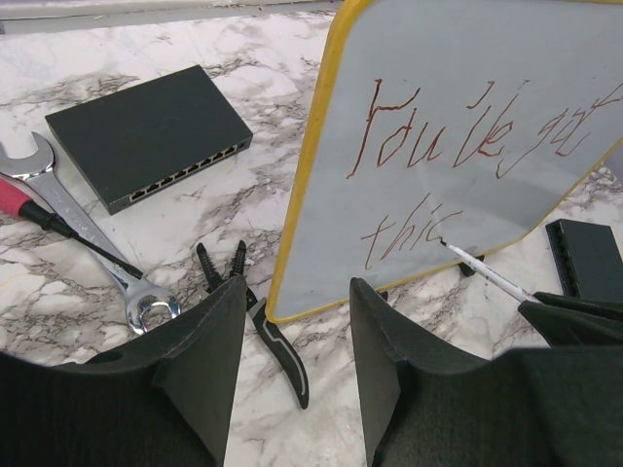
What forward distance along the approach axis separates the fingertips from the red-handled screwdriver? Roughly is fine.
About 5 in
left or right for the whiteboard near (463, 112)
Right
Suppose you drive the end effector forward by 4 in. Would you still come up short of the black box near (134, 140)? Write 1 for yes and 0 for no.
1
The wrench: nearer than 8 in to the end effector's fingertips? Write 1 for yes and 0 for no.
0
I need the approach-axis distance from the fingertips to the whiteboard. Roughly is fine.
About 4 in
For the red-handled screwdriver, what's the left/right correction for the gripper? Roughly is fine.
9 in to the left
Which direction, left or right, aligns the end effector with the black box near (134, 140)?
Left
